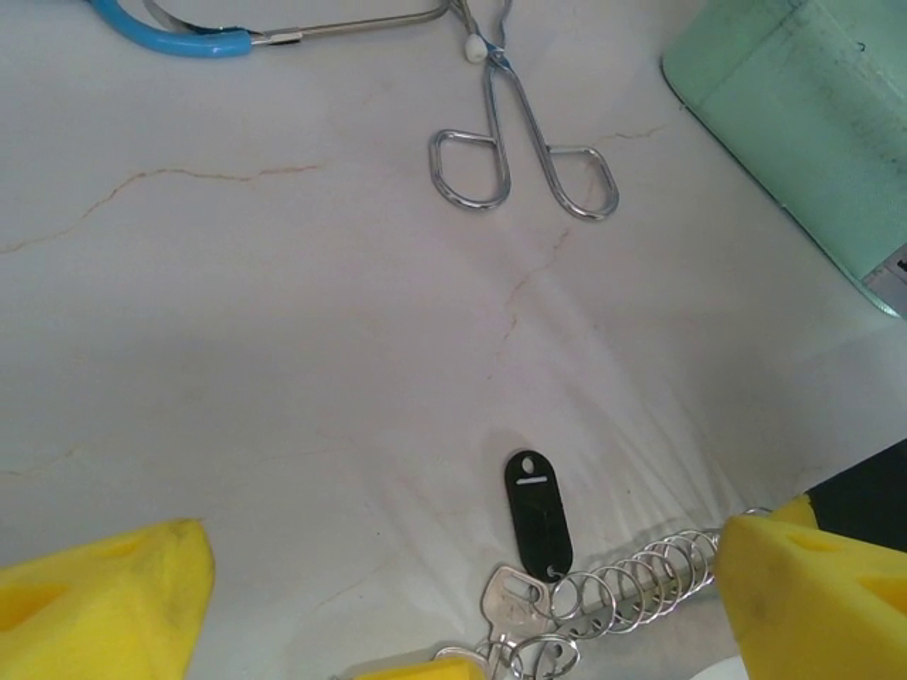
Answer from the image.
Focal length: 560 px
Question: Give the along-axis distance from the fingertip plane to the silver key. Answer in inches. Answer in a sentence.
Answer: The approach depth from the fingertips to the silver key is about 2.6 inches.

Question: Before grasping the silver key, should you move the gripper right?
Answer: Yep.

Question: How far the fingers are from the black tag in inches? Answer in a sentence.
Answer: The gap between the jaw tips and the black tag is about 4.9 inches.

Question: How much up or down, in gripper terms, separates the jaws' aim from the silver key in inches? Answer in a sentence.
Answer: The vertical component of the silver key's offset from the gripper axis, in the wrist image, is 3.8 inches down.

